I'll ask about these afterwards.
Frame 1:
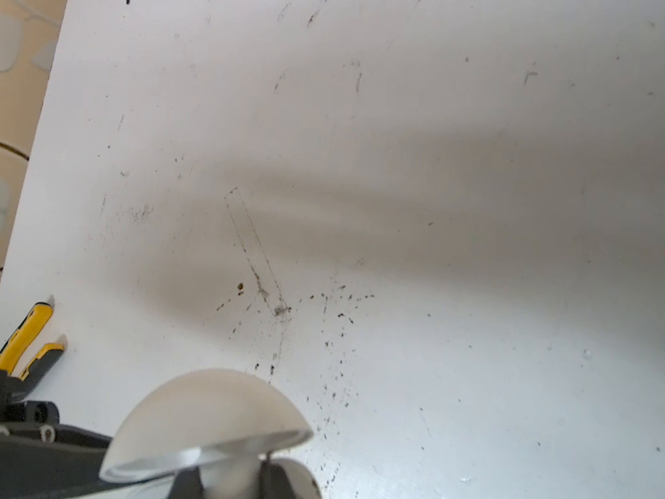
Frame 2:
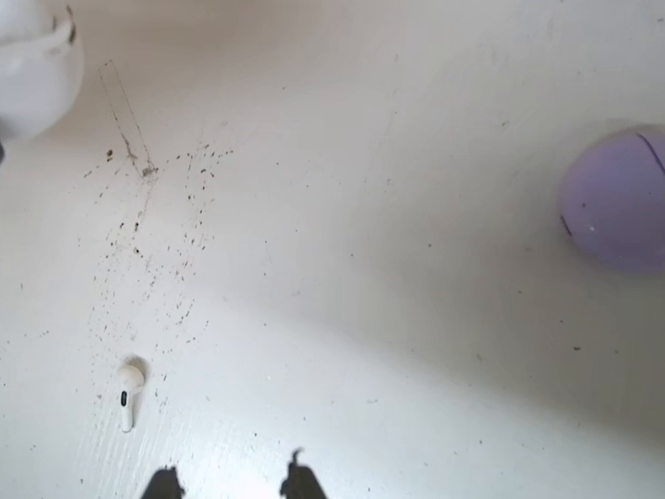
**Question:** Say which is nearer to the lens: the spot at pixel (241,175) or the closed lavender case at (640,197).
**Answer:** The closed lavender case at (640,197)

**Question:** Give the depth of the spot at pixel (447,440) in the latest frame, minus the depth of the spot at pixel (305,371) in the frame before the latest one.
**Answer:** -3.7 cm

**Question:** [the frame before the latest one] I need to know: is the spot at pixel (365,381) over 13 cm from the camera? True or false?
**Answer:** True

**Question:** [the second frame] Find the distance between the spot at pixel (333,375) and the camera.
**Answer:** 22.1 cm

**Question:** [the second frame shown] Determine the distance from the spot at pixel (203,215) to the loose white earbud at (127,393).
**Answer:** 9.9 cm

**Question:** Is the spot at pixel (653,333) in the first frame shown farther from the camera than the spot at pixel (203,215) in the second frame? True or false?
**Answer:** False

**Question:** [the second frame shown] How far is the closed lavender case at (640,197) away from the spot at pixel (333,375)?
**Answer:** 13.6 cm

